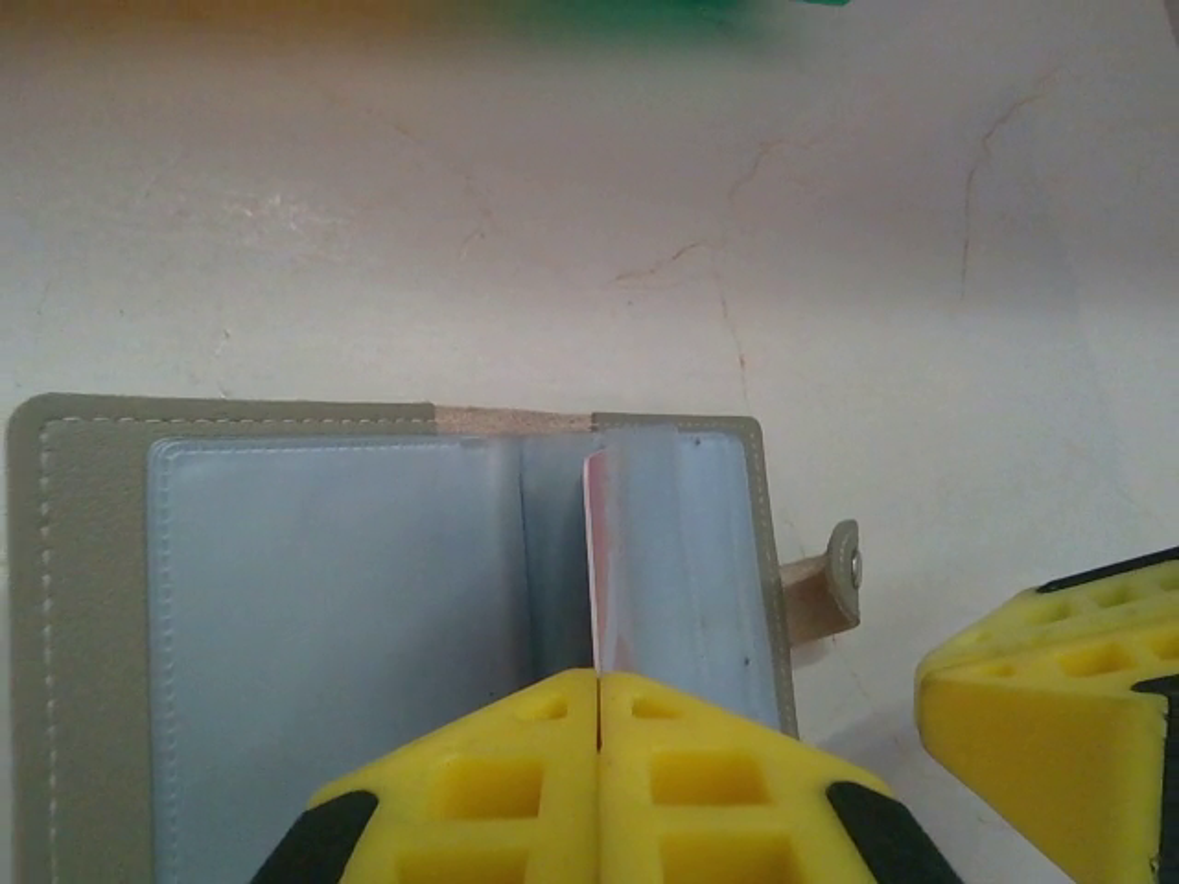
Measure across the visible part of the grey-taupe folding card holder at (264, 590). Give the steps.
Actual span ≈ 16.1 cm
Edges: (12, 639), (787, 628)
Apparent span = √((787 − 12)² + (639 − 628)²) = 775 px
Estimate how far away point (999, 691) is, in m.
0.120
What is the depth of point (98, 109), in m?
0.134
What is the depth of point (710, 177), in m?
0.215
